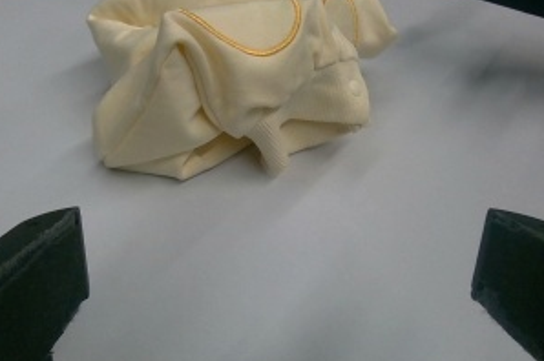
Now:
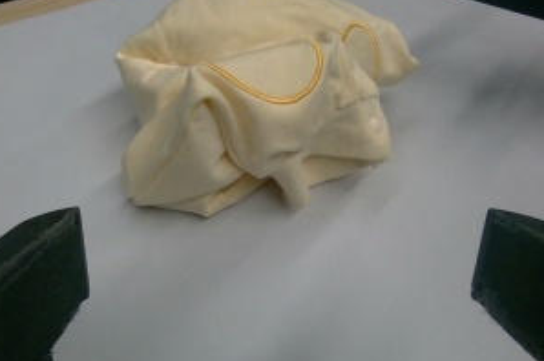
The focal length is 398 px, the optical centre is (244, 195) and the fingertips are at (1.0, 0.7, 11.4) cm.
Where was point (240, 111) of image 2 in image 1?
[216, 60]
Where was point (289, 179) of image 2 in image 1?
[267, 139]
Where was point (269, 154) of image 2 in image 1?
[245, 108]
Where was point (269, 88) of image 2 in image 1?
[245, 38]
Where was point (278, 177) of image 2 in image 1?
[255, 138]
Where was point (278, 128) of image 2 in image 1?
[255, 81]
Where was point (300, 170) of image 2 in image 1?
[278, 133]
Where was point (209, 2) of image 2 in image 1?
out of view
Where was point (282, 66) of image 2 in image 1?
[259, 19]
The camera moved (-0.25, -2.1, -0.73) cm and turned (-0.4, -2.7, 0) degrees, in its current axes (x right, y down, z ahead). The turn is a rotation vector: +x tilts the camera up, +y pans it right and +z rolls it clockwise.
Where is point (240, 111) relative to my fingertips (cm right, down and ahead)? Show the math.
Same point in image 1: (216, 60)
Lens distortion: small
With the camera's turn undone = (216, 60) rotated by (0.4, 2.7, 0) degrees = (235, 57)
Disparity in y = 57 − 111 = -54 px
Pixels from centre = 57 − 195 = -138 px
Depth = (focal length × move down − pixels from centre × move ahead) ÷ disparity = (398 × (-2.1) − (-138) × (-0.73)) ÷ (-54) = (-835.8 − 100.74) ÷ (-54) = -936.54 ÷ (-54) = 17.3 cm
Right of the camera = (x − centre x) × depth ÷ focal length = (240 − 244) × 17.3 ÷ 398 = -0.2 cm
Down from the camera = (y − centre y) × depth ÷ focal length = (111 − 195) × 17.3 ÷ 398 = -3.7 cm
Offset = (right, down, depth) − fingertips = (-0.2, -3.7, 17.3) − (1.0, 0.7, 11.4) = (-1.2, -4.4, 5.9) cm
Between the fingers? no
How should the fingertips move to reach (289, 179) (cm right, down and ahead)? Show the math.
Same point in image 1: (267, 139)
Lens distortion: small
With the camera's turn undone = (267, 139) rotated by (0.4, 2.7, 0) degrees = (286, 136)
Disparity in y = 136 − 179 = -43 px
Pixels from centre = 136 − 195 = -59 px
Depth = (focal length × move down − pixels from centre × move ahead) ÷ disparity = (398 × (-2.1) − (-59) × (-0.73)) ÷ (-43) = (-835.8 − 43.07) ÷ (-43) = -878.87 ÷ (-43) = 20.4 cm
Right of the camera = (x − centre x) × depth ÷ focal length = (289 − 244) × 20.4 ÷ 398 = 2.3 cm
Down from the camera = (y − centre y) × depth ÷ focal length = (179 − 195) × 20.4 ÷ 398 = -0.8 cm
Offset = (right, down, depth) − fingertips = (2.3, -0.8, 20.4) − (1.0, 0.7, 11.4) = (1.3, -1.5, 9.0) cm
Between the fingers? no
